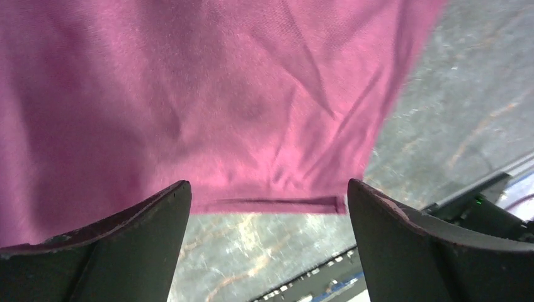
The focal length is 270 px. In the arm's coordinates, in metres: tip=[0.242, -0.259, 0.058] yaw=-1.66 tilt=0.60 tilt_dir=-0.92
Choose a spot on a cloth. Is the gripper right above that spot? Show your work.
Cloth: pixel (228, 94)
Spot straight below the gripper: (238, 152)
Error right in the image ≈ -0.004 m
Error up in the image ≈ 0.041 m
Image right, in the arm's axes = (cos(yaw), sin(yaw)) = (cos(-1.66), sin(-1.66)) = (-0.089, -0.996)
Image up, in the arm's axes = (-sin(yaw), cos(yaw)) = (0.996, -0.089)
Move = error right · image right + error up · image up = -0.004 · (-0.089, -0.996) + 0.041 · (0.996, -0.089) = (0.041, 0.000) m
Goal = tip + move = (0.242, -0.259) + (0.041, 0.000) = (0.283, -0.259) m
Length of the move = √(0.041² + 0.000²) = 0.041 m
Lined up (within 0.02 m)? 0.041 ≥ 0.02, so no
